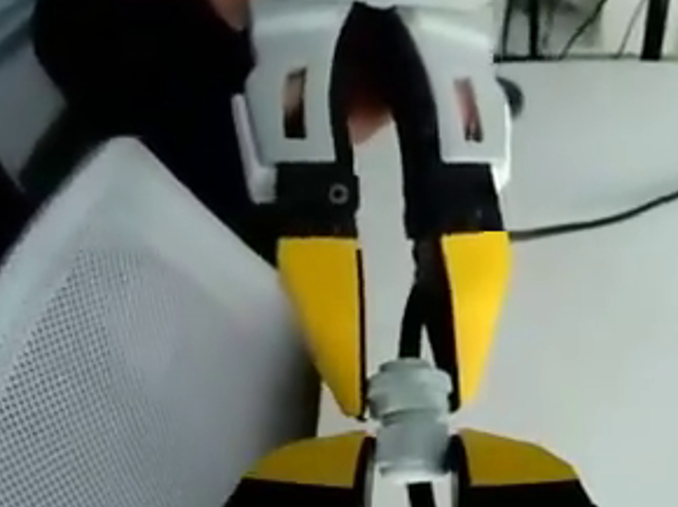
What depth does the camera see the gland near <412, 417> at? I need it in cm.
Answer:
Depth: 11.2 centimeters.
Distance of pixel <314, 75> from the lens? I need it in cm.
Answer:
Somewhere near 14.2 centimeters.
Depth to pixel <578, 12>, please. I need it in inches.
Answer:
It's about 74.6 inches away.
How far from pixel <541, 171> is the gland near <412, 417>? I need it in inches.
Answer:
It's about 13.3 inches.
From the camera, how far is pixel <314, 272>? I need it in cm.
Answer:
Roughly 12.7 centimeters.
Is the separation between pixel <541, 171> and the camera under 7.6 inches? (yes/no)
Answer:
No
